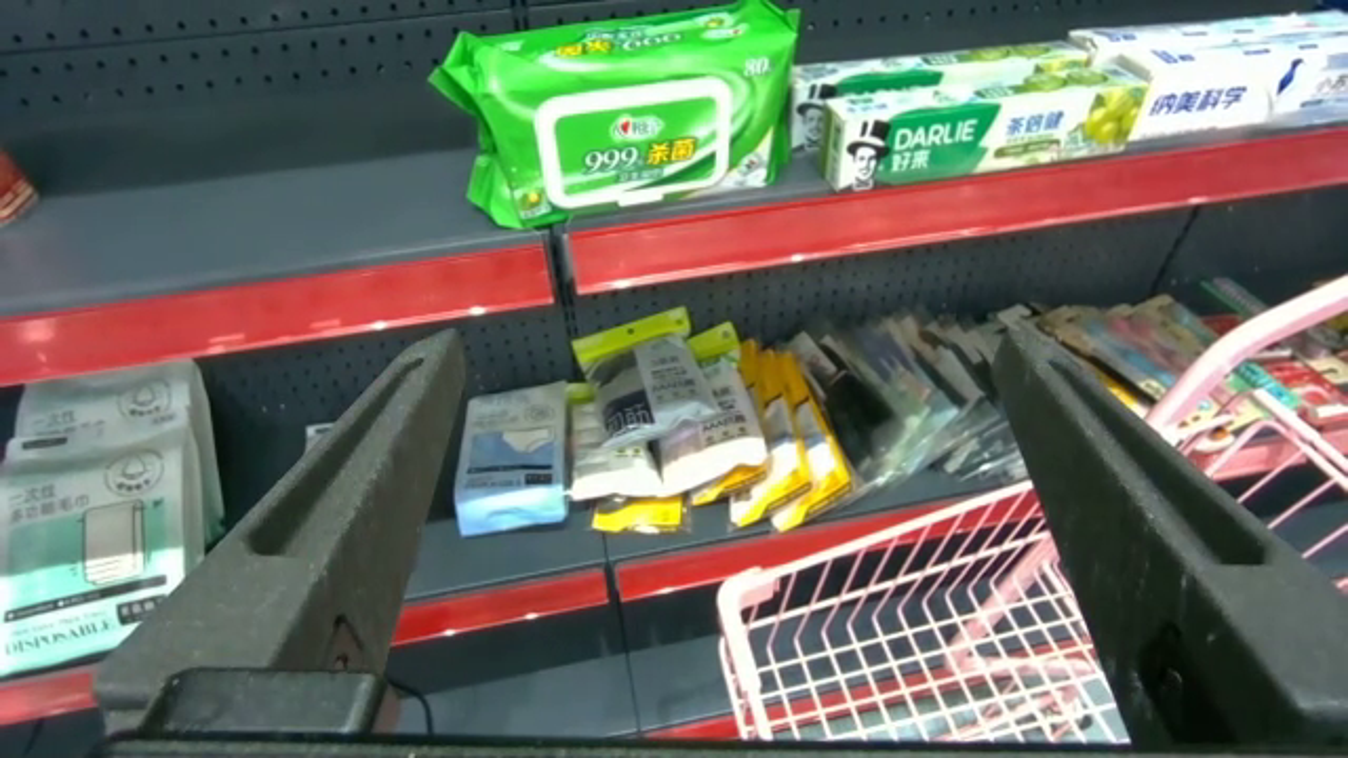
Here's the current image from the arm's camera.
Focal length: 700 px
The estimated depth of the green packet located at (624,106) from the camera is 15.8 inches.
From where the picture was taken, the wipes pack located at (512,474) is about 31.2 inches away.
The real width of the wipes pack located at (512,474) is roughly 4.7 inches.
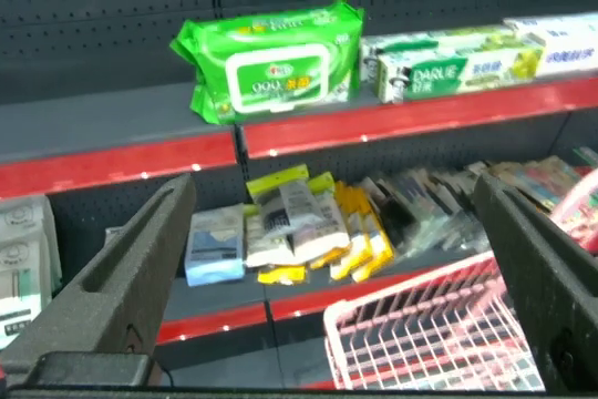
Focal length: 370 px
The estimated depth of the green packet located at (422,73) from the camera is 18.5 inches.
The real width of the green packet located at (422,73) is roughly 2.4 inches.
